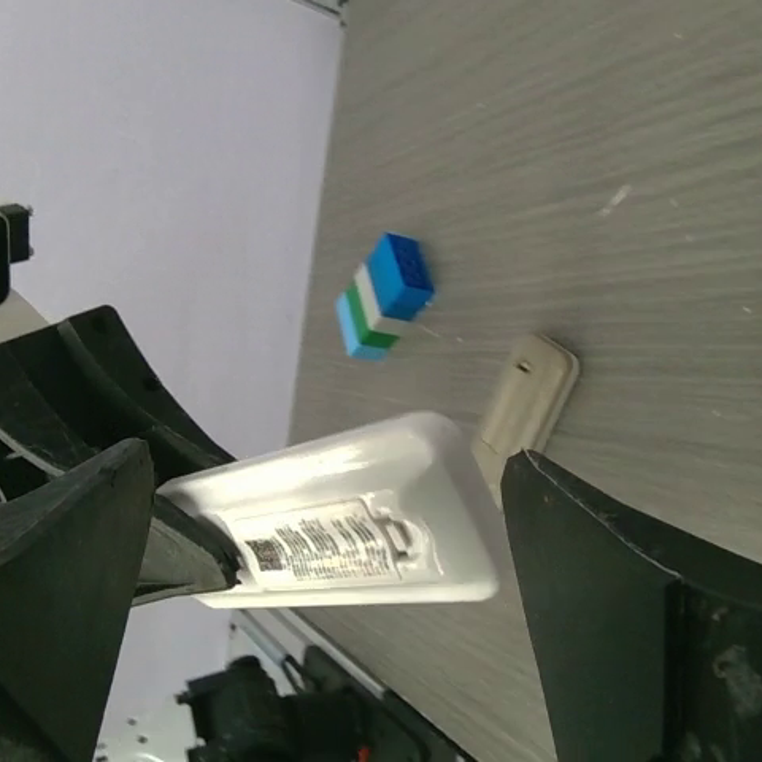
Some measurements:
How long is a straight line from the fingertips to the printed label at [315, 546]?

I estimate 4.6 cm.

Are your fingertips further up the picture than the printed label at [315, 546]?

Yes.

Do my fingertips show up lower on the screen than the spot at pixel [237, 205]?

Yes.

